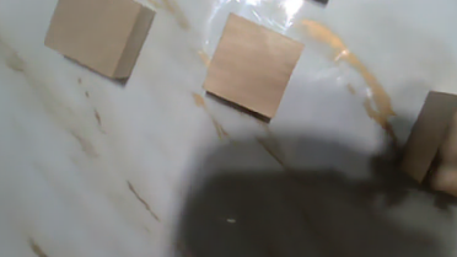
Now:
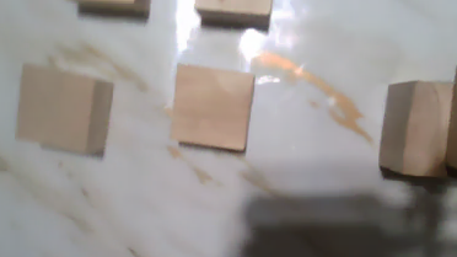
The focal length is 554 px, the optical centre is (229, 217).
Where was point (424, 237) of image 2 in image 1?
[418, 247]
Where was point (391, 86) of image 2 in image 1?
[432, 93]
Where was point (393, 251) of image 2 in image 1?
[385, 253]
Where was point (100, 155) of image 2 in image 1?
[122, 82]
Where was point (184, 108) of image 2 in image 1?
[225, 60]
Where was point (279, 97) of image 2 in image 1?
[319, 74]
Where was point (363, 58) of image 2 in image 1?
[412, 56]
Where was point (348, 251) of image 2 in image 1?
[342, 242]
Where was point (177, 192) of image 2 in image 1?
[191, 141]
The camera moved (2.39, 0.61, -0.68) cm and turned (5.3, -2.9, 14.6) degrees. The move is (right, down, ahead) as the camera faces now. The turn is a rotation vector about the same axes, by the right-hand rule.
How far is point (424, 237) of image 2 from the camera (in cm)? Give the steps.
Same point in image 1: (418, 247)
Lens distortion: small
Without the rotation = (418, 247) rotated by (-5.3, 2.9, -14.6) degrees = (459, 246)
Shift in x = 459 - 424 = 35 px
Pixels from centre = 459 - 229 = 230 px
Depth = (focal length * move right - pixels from centre * move ahead) / shift = (554 * 2.39 - 230 * (-0.68)) / 35 = (1324.06 - (-156.4)) / 35 = 1480.46 / 35 = 42.3 cm
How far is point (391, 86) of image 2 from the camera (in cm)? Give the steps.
Same point in image 1: (432, 93)
Lens distortion: small
Without the rotation = (432, 93) rotated by (-5.3, 2.9, -14.6) degrees = (428, 93)
Shift in x = 428 - 391 = 37 px
Pixels from centre = 428 - 229 = 199 px
Depth = (focal length * move right - pixels from centre * move ahead) / shift = (554 * 2.39 - 199 * (-0.68)) / 37 = (1324.06 - (-135.32)) / 37 = 1459.38 / 37 = 39.4 cm
